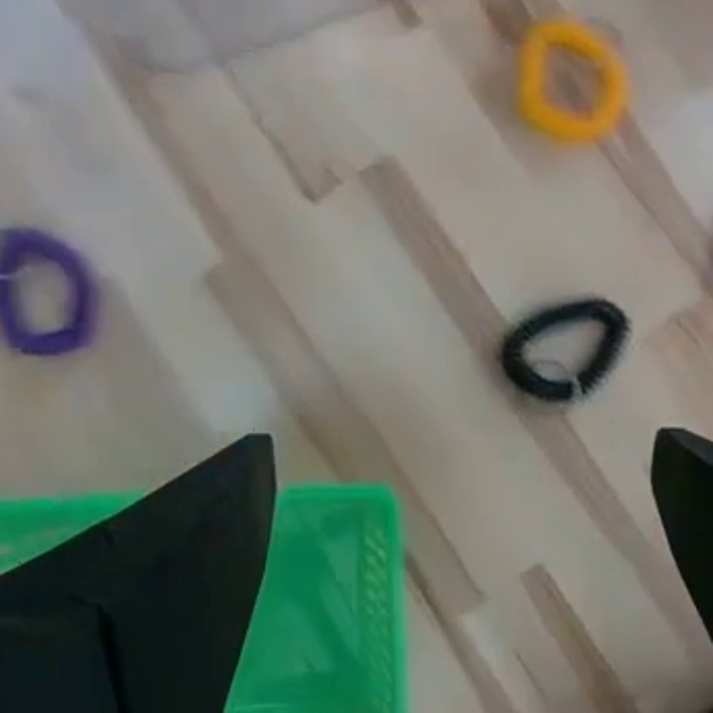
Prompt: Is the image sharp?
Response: No, it's rather blurry.

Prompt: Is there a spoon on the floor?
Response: No, there is no spoon in view.

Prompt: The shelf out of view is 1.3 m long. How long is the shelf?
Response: 1.3 m

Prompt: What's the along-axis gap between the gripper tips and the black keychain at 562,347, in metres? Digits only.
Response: 0.182

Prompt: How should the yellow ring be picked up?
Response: Grip it gently by its band and lift it straight up.

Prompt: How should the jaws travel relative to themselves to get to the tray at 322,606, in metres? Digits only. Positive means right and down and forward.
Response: [-0.050, +0.144, +0.131]

